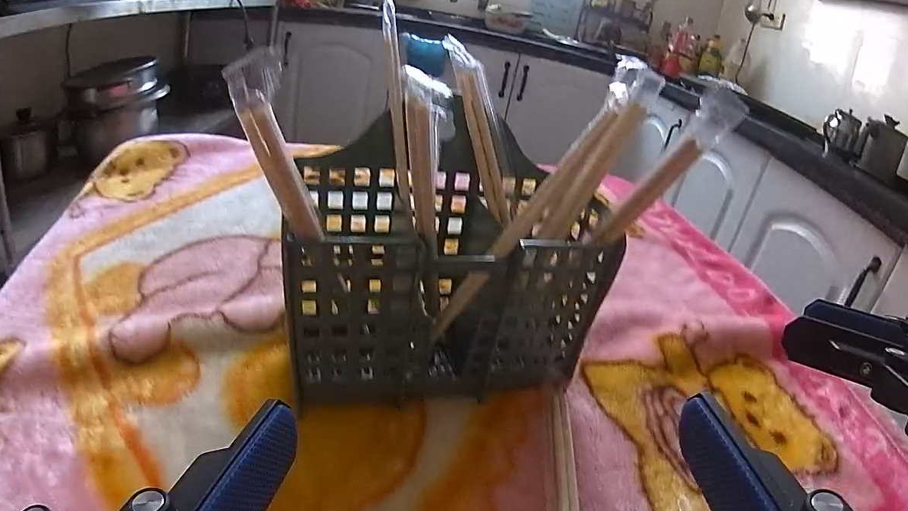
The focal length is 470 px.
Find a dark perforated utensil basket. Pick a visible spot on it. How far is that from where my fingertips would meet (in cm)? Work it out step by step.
Where the fingertips would meet: pixel (479, 401), depth ~ 13.1 cm
Dark perforated utensil basket: pixel (356, 312), depth ~ 22.0 cm
Forward = object depth - fingertip depth = 22.0 - 13.1 = 8.9 cm
Right of the fingertips ~ -5.9 cm
Down from the fingertips ~ -1.8 cm
Distance = sqrt(forward**2 + right**2 + down**2) = sqrt(8.9**2 + (-5.9)**2 + (-1.8)**2) = 10.8 cm
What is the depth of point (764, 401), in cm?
32.6
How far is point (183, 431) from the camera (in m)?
0.204
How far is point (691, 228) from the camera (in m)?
0.620
